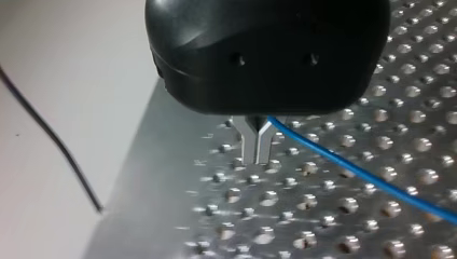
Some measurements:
| estimated depth of pixel (189, 206) (centimetres) | 18.1 |
| line length pixel (162, 190) to pixel (386, 217) (centimetres) | 11.9 |
| distance from pixel (411, 21) to pixel (172, 224) (centimetres) | 22.2 |
| closest between pixel (181, 161) and pixel (386, 217) | pixel (386, 217) |
| pixel (181, 161) / pixel (189, 206) distance (centimetres) | 3.1 |
| depth reading for pixel (84, 163) (centimetres) | 20.9 |
| estimated depth of pixel (411, 21) (centimetres) | 24.3 |
| pixel (162, 190) distance from lens (centimetres) | 18.9 |
